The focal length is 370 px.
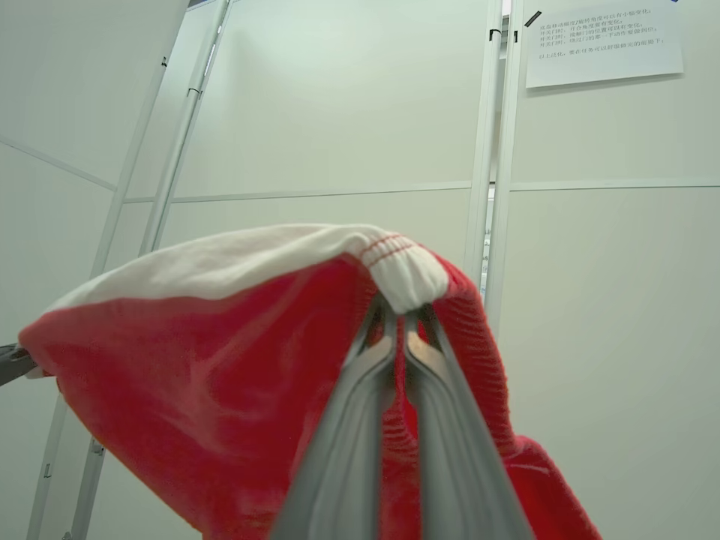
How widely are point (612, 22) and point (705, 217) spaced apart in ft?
1.197

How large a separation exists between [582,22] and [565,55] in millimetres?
68

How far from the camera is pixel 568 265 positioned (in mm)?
529

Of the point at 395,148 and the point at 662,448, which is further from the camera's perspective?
the point at 395,148

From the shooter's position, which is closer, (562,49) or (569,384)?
(569,384)

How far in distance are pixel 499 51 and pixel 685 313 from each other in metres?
0.533

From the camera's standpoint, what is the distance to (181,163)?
2.967ft

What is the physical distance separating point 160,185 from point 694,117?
3.435 ft

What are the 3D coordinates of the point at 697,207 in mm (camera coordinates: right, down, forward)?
(477, -89, 475)

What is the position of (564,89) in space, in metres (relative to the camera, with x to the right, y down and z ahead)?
(0.342, -0.303, 0.584)

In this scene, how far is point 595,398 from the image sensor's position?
481 mm

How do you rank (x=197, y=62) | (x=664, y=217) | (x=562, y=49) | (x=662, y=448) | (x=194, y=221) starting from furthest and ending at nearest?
(x=197, y=62), (x=194, y=221), (x=562, y=49), (x=664, y=217), (x=662, y=448)

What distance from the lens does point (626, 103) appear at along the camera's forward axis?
0.541m

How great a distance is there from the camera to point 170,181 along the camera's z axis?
897 mm

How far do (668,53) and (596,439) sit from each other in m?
0.601

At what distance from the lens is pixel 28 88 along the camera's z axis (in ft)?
2.364

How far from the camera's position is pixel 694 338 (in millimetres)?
448

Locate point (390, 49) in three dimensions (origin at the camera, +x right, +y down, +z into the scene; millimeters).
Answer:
(62, -454, 747)

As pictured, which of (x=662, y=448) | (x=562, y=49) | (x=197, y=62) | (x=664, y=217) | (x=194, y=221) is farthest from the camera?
(x=197, y=62)

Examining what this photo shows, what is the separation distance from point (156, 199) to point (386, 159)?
0.562m

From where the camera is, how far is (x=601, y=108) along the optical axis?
555 millimetres

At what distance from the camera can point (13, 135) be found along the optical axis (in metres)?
0.711
